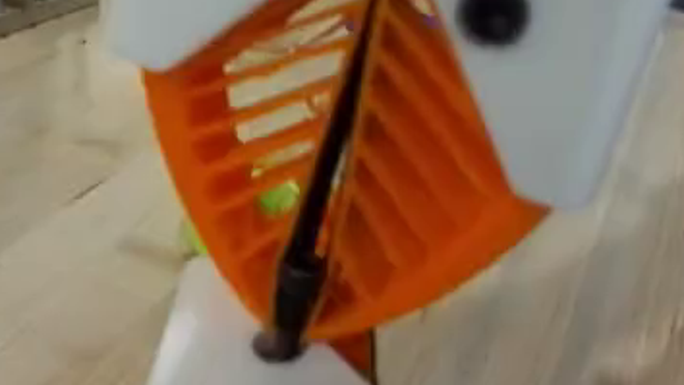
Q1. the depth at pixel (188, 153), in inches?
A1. 6.2 inches

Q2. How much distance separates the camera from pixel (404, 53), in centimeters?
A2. 14.0 centimeters

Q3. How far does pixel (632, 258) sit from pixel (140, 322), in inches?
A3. 11.5 inches

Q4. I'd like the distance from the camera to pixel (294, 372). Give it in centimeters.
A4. 16.5 centimeters

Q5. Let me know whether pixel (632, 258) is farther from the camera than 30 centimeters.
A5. Yes

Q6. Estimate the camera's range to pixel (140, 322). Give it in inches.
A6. 13.9 inches

